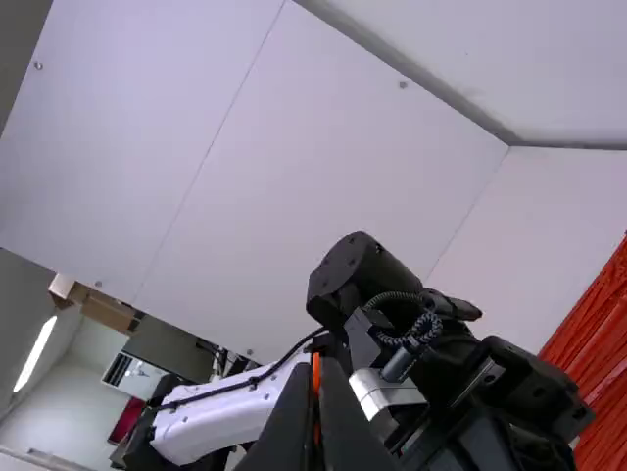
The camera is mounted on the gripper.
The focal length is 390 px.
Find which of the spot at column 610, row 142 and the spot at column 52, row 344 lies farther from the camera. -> The spot at column 52, row 344.
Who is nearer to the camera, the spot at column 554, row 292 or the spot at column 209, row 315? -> The spot at column 554, row 292.
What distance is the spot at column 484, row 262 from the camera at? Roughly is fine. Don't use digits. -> Eighty centimetres.
